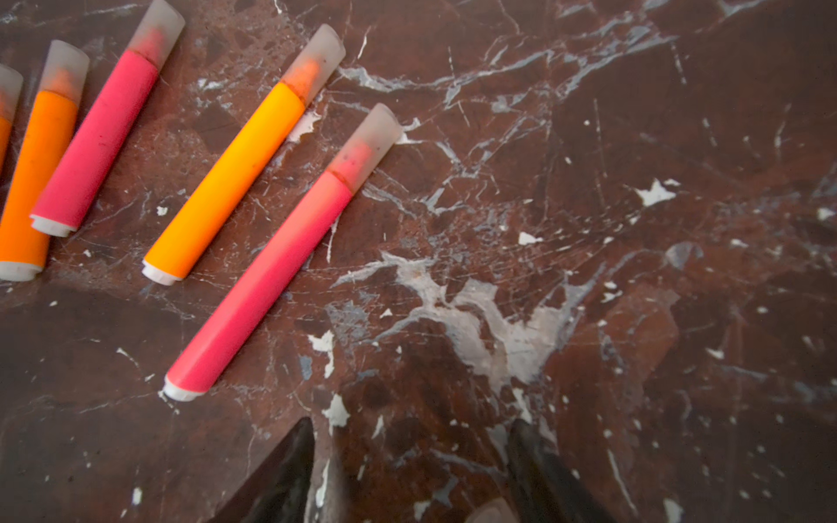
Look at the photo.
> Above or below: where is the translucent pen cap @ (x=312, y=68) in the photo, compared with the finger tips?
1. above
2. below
1
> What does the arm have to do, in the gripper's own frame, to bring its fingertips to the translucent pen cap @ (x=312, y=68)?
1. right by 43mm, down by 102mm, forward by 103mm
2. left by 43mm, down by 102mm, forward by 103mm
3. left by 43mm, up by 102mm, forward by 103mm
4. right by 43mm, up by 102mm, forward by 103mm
3
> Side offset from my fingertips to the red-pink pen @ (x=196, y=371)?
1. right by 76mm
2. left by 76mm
2
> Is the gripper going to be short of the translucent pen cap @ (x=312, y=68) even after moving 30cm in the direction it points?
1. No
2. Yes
1
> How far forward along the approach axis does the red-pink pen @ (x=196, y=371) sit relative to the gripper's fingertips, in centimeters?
1.9cm.
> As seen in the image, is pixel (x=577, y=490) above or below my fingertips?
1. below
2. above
1
